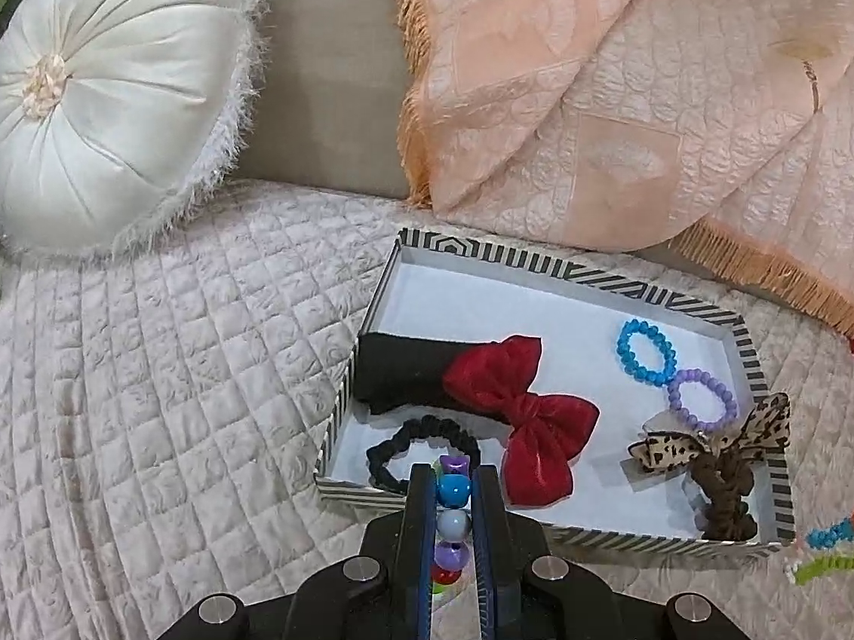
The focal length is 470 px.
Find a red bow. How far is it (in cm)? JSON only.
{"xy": [491, 378], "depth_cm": 29.1}
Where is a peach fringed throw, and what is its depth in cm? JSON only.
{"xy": [634, 65], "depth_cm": 33.8}
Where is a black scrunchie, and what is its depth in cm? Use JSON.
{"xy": [428, 426], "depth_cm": 29.9}
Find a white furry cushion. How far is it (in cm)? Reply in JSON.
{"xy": [126, 65], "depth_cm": 26.8}
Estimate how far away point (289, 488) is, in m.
0.27
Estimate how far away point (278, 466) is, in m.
0.28
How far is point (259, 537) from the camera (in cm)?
25.0
